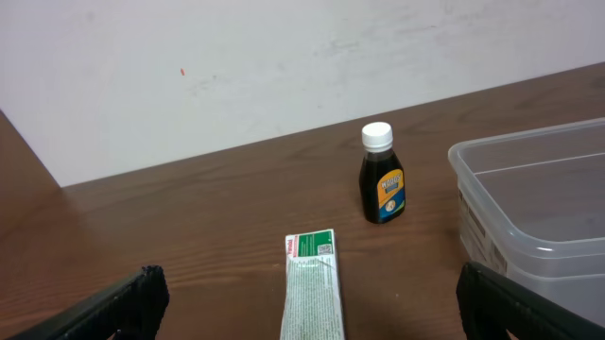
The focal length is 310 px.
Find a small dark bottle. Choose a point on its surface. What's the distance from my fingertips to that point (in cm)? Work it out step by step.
Where the fingertips would meet: pixel (301, 279), depth ≈ 9.5 cm
Small dark bottle: pixel (381, 176), depth ≈ 31.8 cm
Forward = object depth - fingertip depth = 31.8 - 9.5 = 22.3 cm
Right of the fingertips ≈ 8.0 cm
Down from the fingertips ≈ -2.8 cm
Straight-line distance = sqrt(forward^2 + right^2 + down^2) = sqrt(22.3^2 + 8.0^2 + (-2.8)^2) = 23.9 cm
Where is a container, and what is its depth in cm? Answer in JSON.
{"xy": [530, 173], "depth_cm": 28.0}
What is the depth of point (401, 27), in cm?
53.3
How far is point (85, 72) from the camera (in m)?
0.55
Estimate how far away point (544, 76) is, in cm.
58.9
